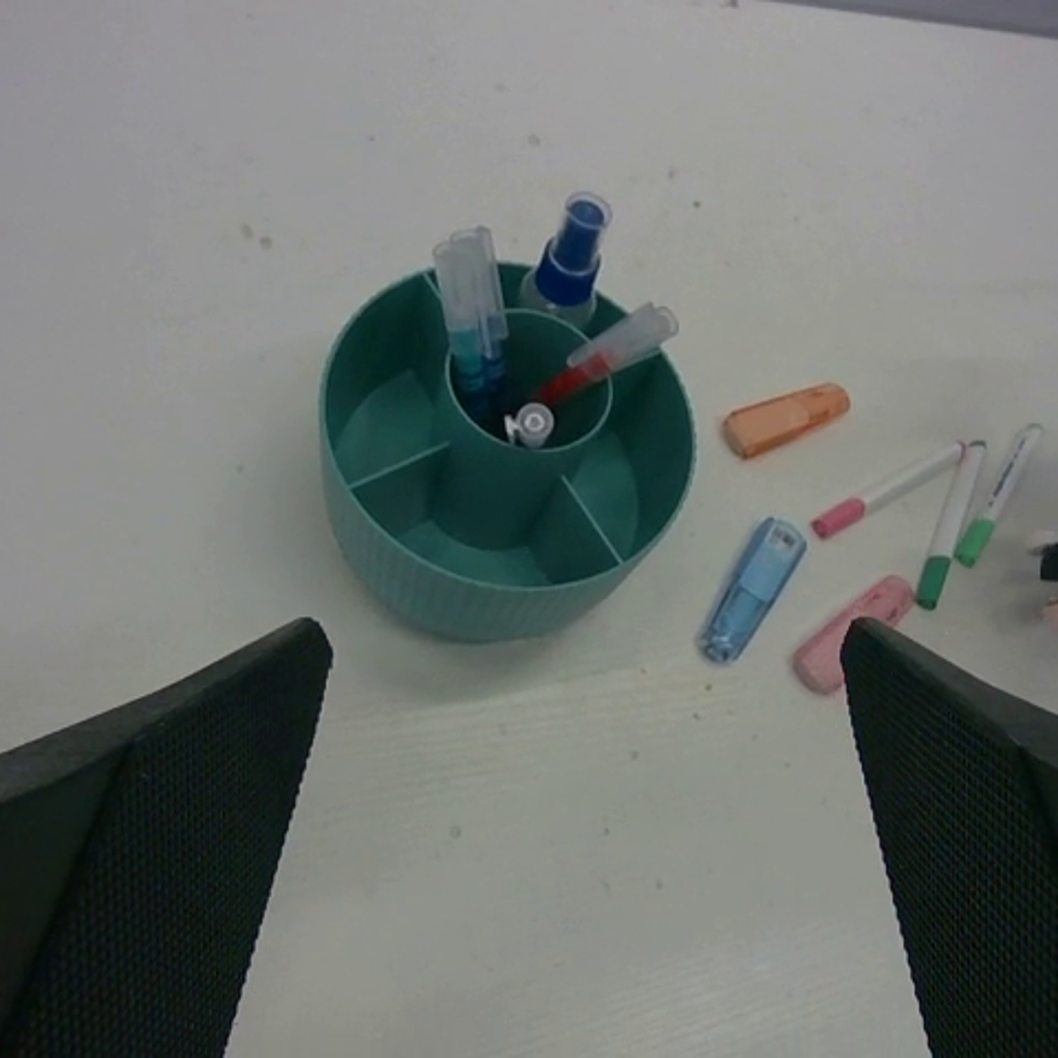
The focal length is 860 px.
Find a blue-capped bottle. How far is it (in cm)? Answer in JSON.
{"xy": [556, 287], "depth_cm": 32.5}
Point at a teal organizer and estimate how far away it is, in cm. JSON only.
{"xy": [483, 538], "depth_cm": 37.4}
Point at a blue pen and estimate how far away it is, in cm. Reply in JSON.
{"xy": [768, 563], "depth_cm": 43.7}
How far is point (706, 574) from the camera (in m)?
0.440
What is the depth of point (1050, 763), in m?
0.084
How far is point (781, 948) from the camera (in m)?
0.375
